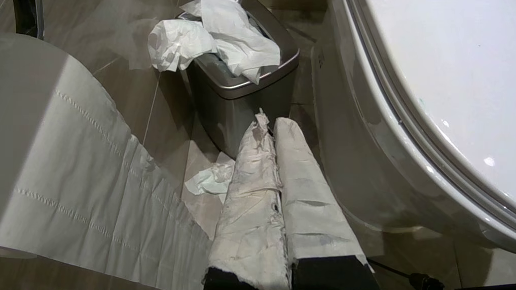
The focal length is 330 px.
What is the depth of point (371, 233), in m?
0.72
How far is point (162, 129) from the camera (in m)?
0.63
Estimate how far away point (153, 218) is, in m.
0.30
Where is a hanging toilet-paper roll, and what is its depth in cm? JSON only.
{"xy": [17, 155], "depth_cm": 14.7}
